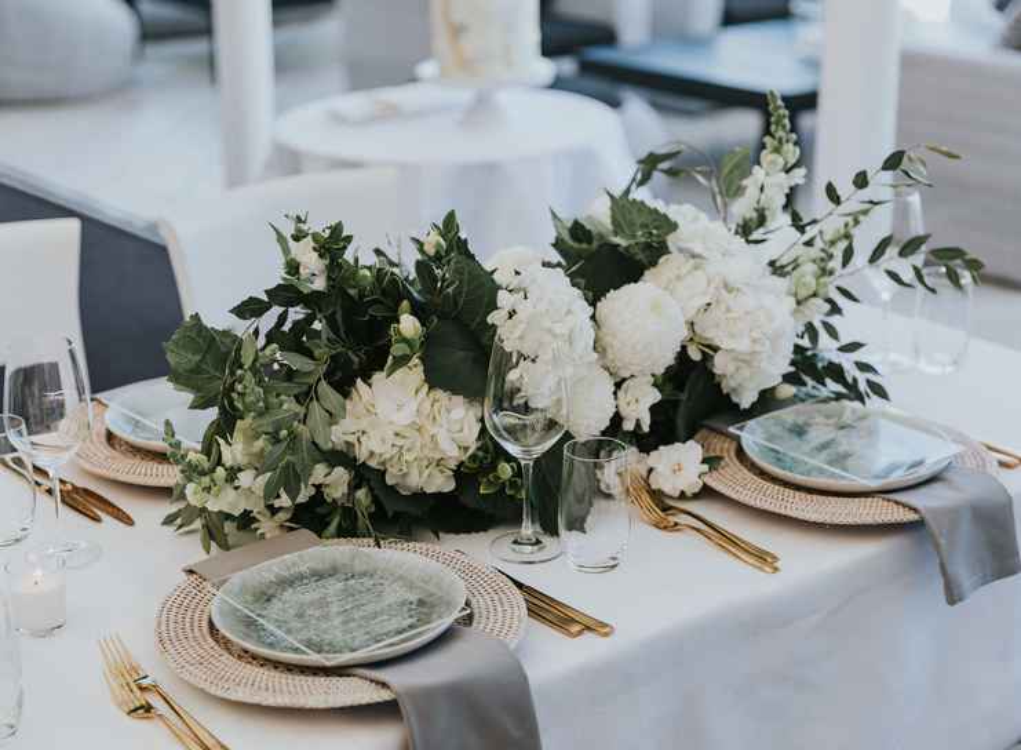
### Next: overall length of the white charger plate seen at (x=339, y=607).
About 0.23 m.

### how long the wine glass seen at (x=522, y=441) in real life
About 0.19 m.

